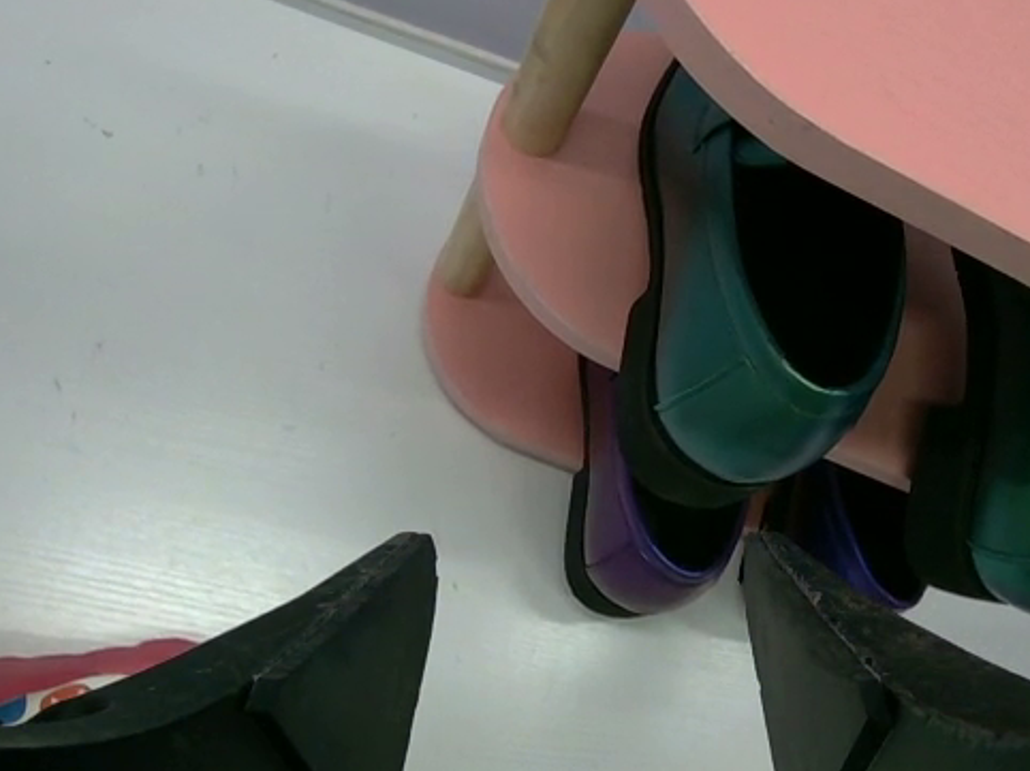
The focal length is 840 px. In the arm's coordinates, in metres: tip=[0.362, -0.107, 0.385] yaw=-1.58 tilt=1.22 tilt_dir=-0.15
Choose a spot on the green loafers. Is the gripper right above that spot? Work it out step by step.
Green loafers: at (755, 315)
Where the gripper would land: (376, 665)
Offset right in the image ≈ 0.085 m
Offset up in the image ≈ 0.098 m
Image right, in the arm's axes = (cos(yaw), sin(yaw)) = (cos(-1.58), sin(-1.58)) = (-0.009, -1.000)
Image up, in the arm's axes = (-sin(yaw), cos(yaw)) = (1.000, -0.009)
Move = offset right × image right + offset up × image up = 0.085 × (-0.009, -1.000) + 0.098 × (1.000, -0.009) = (0.097, -0.086) m
New position = tip + move = (0.362, -0.107) + (0.097, -0.086) = (0.459, -0.193) m
Distance to move = √(0.097² + (-0.086)²) = 0.130 m
Lined up (within 0.02 m)? 0.130 ≥ 0.02, so no
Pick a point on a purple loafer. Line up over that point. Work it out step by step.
Purple loafer: at (648, 539)
Where the gripper would land: (376, 665)
Offset right in the image ≈ 0.116 m
Offset up in the image ≈ 0.057 m
Image right, in the arm's axes = (cos(yaw), sin(yaw)) = (cos(-1.58), sin(-1.58)) = (-0.009, -1.000)
Image up, in the arm's axes = (-sin(yaw), cos(yaw)) = (1.000, -0.009)
Move = offset right × image right + offset up × image up = 0.116 × (-0.009, -1.000) + 0.057 × (1.000, -0.009) = (0.056, -0.117) m
New position = tip + move = (0.362, -0.107) + (0.056, -0.117) = (0.418, -0.224) m
Distance to move = √(0.056² + (-0.117)²) = 0.130 m
Lined up to begin with (within 0.02 m)? 0.130 ≥ 0.02, so no
